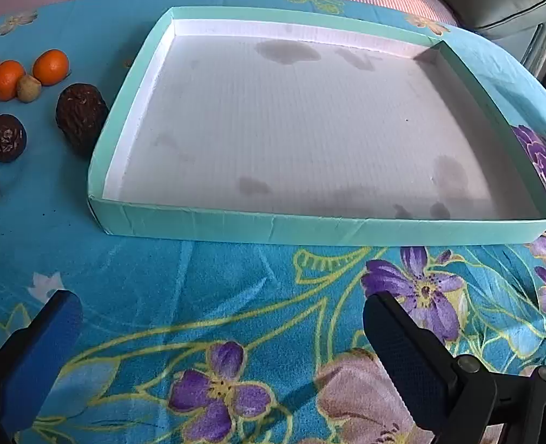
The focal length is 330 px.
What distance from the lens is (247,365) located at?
5.23 inches

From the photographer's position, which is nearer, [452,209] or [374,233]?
[374,233]

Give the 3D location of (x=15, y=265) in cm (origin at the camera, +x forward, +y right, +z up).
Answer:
(13.8, -13.7, -2.6)

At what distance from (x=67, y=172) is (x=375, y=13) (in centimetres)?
43.0

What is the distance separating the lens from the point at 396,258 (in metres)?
0.175

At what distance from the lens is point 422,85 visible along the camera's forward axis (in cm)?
27.9

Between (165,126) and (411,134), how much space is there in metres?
0.181

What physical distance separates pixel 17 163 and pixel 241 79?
7.19 inches

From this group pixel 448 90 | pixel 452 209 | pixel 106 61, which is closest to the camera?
pixel 452 209

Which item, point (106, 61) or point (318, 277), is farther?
point (106, 61)

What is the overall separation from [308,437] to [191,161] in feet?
0.530

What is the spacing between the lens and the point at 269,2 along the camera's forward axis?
35.3cm

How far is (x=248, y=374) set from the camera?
0.428ft

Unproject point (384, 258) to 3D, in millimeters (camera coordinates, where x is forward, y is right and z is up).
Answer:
(174, 61, -20)

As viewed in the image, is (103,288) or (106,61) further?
(106,61)

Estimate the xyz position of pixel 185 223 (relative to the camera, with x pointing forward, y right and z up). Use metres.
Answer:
(0.148, -0.040, -0.001)

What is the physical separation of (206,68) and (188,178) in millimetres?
120

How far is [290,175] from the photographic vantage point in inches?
7.72

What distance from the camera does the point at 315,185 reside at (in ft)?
0.637

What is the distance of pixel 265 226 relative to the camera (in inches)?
5.97

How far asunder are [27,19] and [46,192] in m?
0.366

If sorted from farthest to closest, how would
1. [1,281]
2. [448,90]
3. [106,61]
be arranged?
[448,90] > [106,61] > [1,281]

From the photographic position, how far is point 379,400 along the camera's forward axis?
0.130 m
